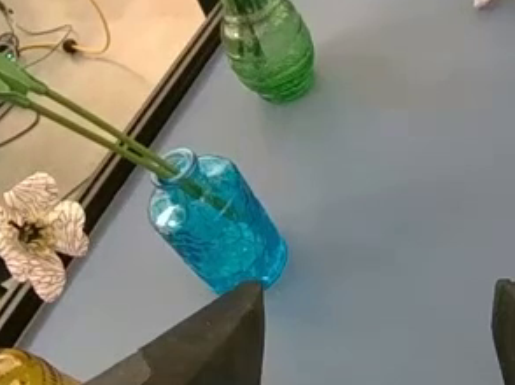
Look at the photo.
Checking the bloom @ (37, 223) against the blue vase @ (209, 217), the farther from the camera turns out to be the blue vase.
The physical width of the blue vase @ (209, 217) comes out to 58 mm.
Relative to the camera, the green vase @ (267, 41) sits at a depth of 462 mm.
